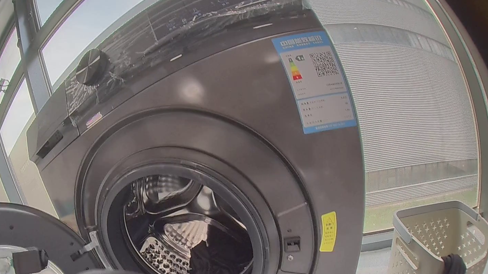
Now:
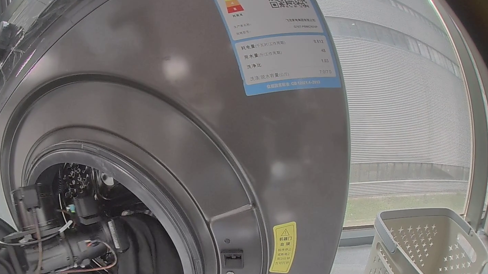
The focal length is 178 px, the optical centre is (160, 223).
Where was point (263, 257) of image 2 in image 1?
[314, 241]
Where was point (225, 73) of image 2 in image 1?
[290, 117]
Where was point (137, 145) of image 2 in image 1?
[225, 162]
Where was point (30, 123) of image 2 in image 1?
[120, 140]
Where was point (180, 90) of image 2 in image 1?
[259, 126]
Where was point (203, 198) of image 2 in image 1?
[272, 199]
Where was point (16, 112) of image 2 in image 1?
[106, 130]
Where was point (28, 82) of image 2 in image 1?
[125, 108]
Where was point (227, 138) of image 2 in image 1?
[291, 159]
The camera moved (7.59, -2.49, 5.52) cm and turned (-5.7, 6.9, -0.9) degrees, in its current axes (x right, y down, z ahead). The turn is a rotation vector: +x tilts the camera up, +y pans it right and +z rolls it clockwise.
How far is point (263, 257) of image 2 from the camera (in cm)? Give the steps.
Same point in image 1: (314, 241)
Lens distortion: too large to triangulate
Estimated depth ≈ 14.7 cm
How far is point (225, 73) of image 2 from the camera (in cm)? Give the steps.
Same point in image 1: (290, 117)
Lens distortion: too large to triangulate
Estimated depth ≈ 8.8 cm
